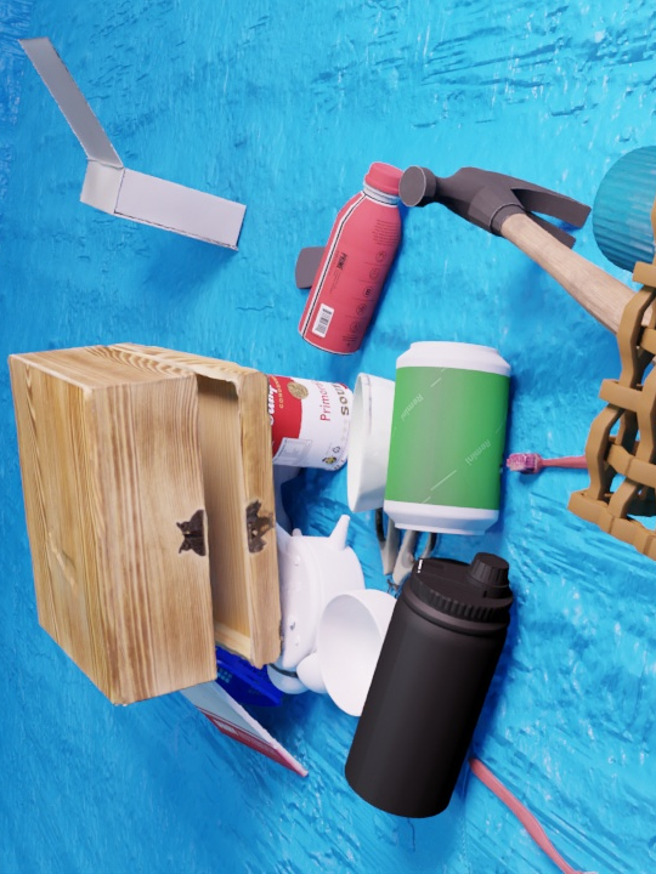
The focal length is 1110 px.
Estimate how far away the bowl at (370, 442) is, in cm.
93.2
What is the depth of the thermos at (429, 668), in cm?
83.5
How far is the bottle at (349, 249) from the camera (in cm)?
102.9
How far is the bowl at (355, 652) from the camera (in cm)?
93.8
